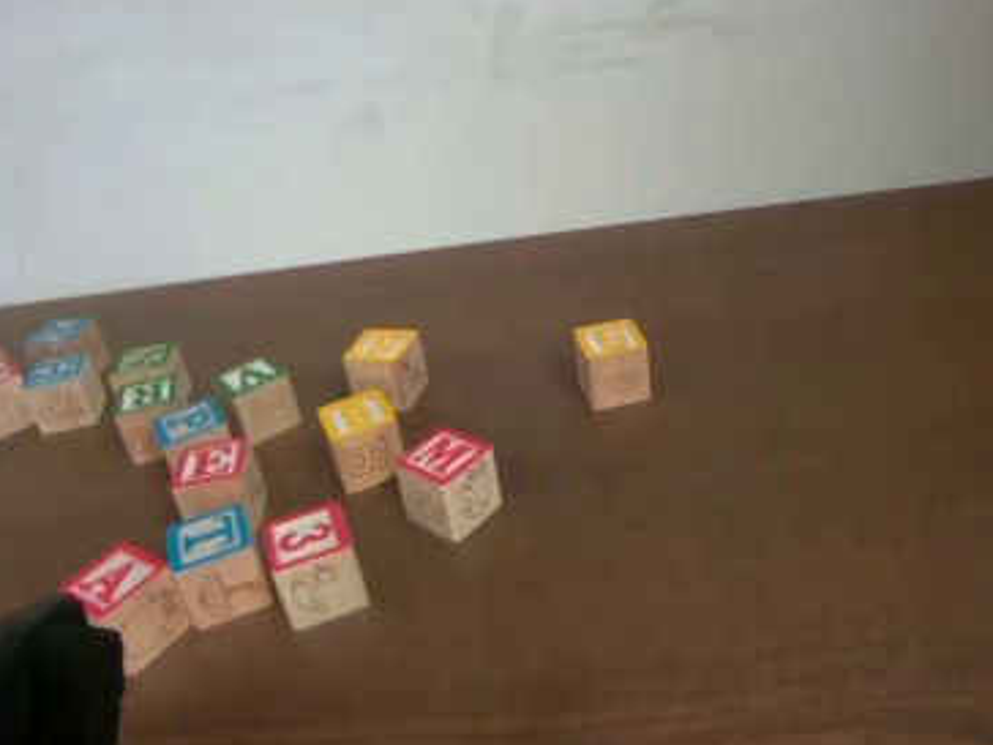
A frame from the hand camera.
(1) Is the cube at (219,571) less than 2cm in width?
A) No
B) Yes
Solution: A
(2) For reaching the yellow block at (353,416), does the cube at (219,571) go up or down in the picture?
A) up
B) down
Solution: A
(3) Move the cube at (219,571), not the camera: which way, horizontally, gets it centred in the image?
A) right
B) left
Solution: A
